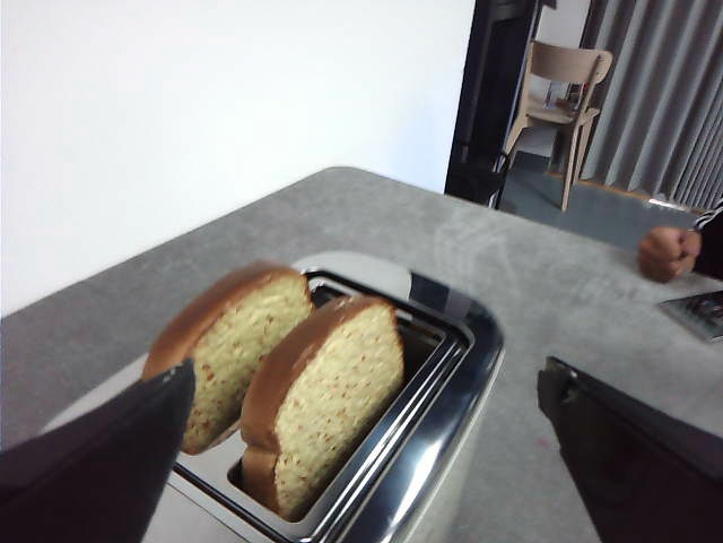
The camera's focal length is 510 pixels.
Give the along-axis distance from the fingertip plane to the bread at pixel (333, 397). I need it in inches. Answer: About 3.3 inches.
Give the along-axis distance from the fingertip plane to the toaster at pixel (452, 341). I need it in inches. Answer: About 5.8 inches.
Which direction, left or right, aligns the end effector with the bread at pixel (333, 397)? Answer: Left for the bread at pixel (333, 397).
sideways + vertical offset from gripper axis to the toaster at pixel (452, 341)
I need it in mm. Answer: Go 48 millimeters to the right and 69 millimeters down.
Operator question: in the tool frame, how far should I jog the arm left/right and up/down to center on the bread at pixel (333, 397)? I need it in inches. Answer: To line the gripper up with the bread at pixel (333, 397) in its own frame, it should move 0.6 inches to the left and 2.5 inches down.
